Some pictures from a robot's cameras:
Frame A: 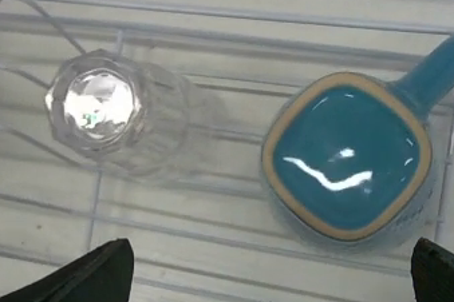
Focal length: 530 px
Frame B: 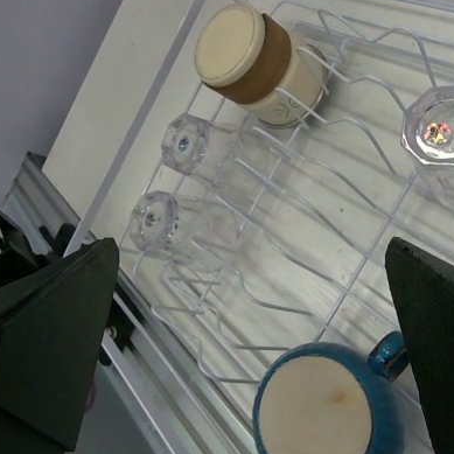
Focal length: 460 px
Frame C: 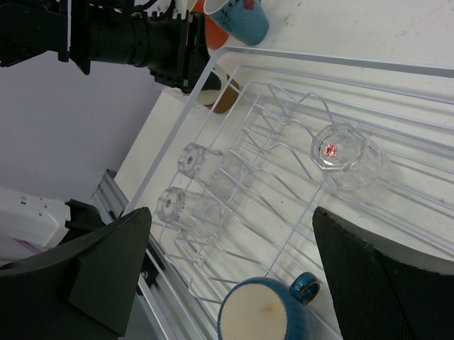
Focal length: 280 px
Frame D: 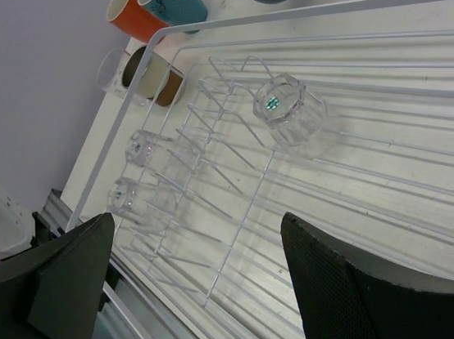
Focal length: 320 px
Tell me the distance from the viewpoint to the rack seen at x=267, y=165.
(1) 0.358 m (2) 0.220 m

(1) 0.358 m

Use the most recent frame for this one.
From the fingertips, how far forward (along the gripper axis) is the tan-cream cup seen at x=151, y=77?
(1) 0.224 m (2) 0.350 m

(2) 0.350 m

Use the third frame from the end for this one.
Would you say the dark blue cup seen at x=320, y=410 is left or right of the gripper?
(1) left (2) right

(2) right

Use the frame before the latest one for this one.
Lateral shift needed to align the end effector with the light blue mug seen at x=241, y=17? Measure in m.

0.015 m right

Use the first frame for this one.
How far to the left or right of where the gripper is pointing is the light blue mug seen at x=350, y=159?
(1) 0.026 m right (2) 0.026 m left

(1) 0.026 m right

